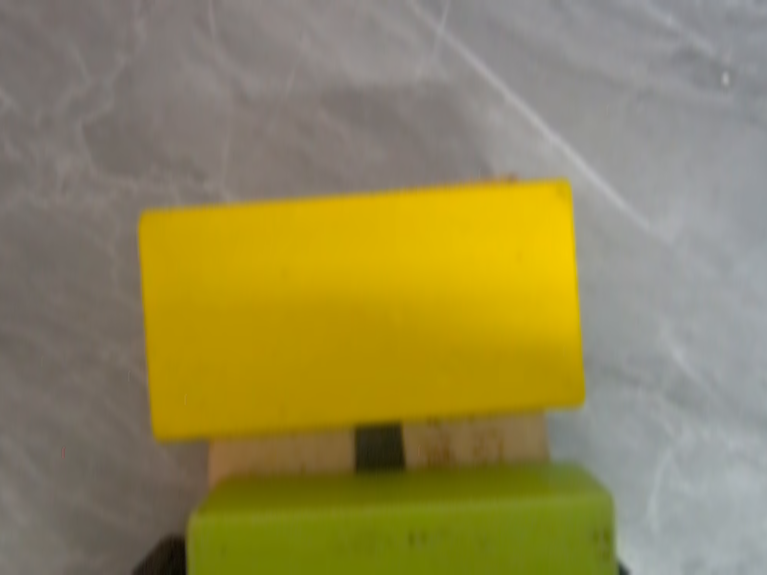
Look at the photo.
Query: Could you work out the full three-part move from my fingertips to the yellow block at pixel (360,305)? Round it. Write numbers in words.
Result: left: zero inches, up: two inches, forward: zero inches
